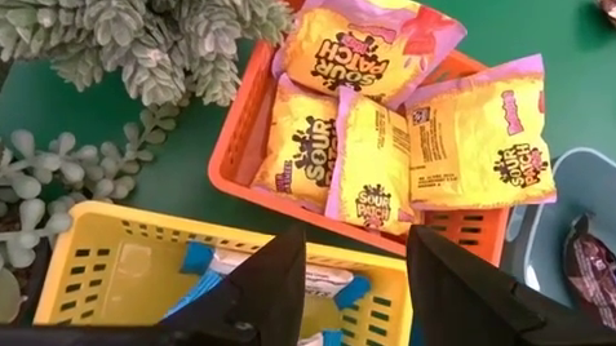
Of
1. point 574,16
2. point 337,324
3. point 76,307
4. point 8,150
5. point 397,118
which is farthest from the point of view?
point 574,16

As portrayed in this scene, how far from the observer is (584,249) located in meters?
0.271

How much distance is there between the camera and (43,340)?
35mm

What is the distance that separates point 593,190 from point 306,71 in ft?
0.661

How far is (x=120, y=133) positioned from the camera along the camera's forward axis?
0.713 ft

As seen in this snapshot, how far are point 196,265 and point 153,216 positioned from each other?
49 mm

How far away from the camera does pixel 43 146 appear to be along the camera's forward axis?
0.680ft

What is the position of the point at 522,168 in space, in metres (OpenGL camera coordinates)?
(0.107, 0.002, -0.208)

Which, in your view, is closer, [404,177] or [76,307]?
[76,307]

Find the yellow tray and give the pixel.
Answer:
(109, 274)

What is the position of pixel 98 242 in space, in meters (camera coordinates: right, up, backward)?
(-0.092, -0.030, -0.182)

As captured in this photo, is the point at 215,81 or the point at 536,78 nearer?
the point at 215,81

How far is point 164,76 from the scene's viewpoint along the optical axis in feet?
0.462

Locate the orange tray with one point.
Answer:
(235,149)

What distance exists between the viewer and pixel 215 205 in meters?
0.230

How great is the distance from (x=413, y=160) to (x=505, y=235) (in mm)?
66

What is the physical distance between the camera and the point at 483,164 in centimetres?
21.9

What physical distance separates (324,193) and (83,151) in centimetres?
11.7

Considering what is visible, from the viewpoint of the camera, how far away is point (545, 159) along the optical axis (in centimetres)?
20.3
